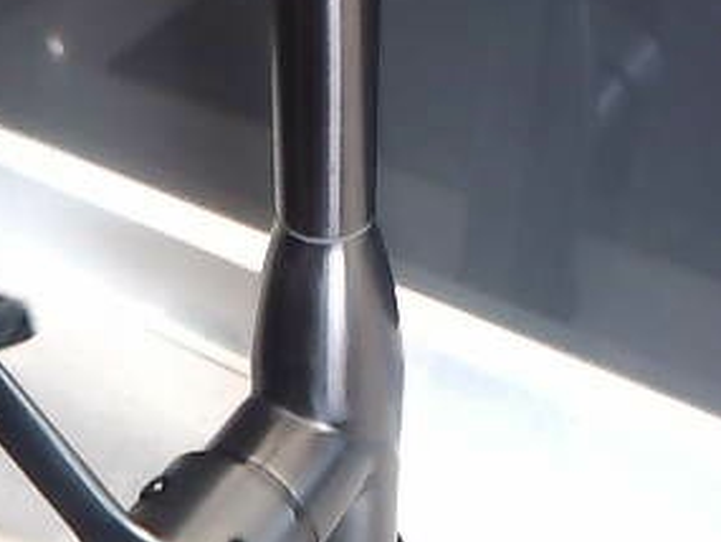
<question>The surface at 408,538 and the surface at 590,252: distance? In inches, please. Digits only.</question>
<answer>4.4</answer>
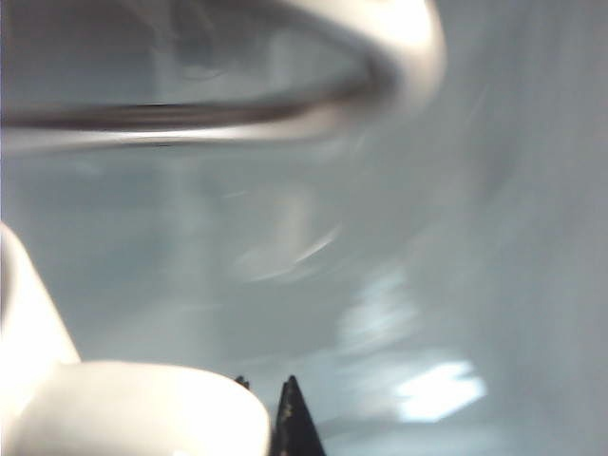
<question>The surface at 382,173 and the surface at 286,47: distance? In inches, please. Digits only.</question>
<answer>4.7</answer>
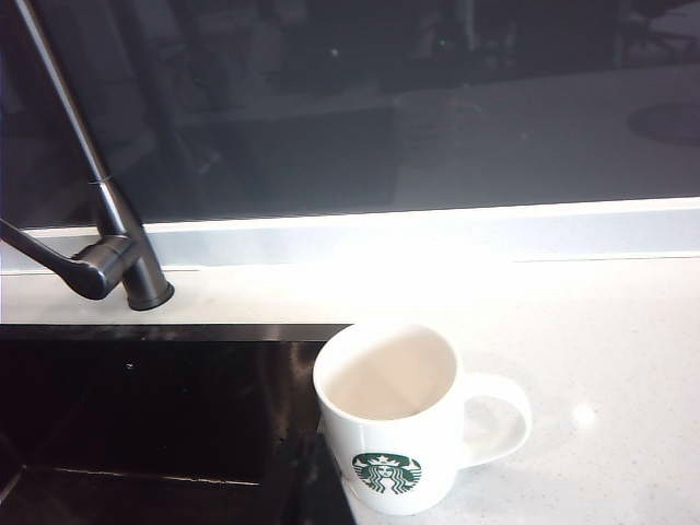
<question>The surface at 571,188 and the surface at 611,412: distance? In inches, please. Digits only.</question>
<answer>9.0</answer>
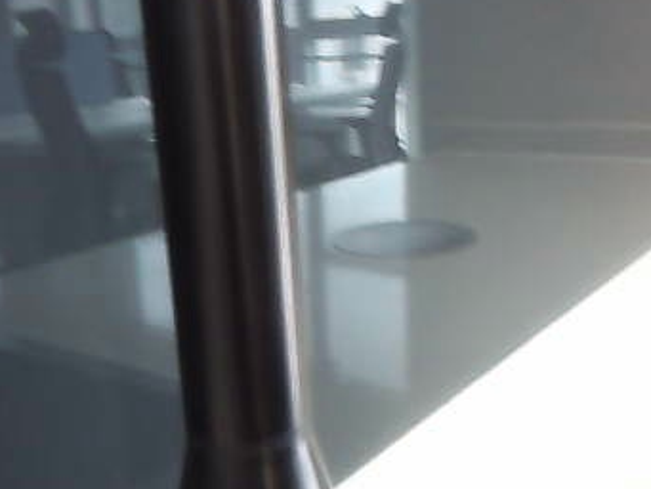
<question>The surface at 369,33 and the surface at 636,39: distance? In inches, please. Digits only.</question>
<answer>11.7</answer>
